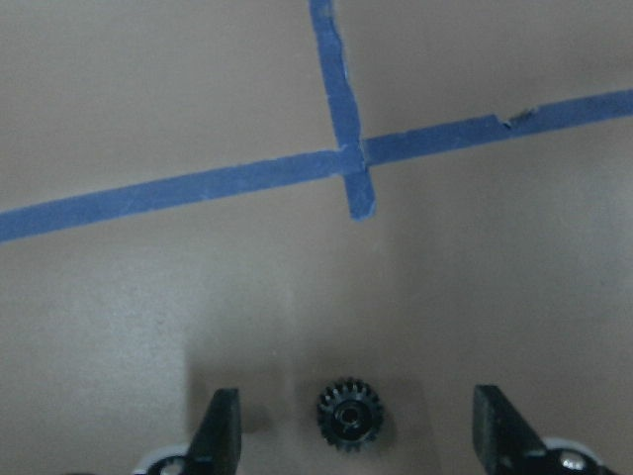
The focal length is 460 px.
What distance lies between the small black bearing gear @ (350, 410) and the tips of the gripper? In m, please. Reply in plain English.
The separation between the fingertips and the small black bearing gear @ (350, 410) measures 0.004 meters.
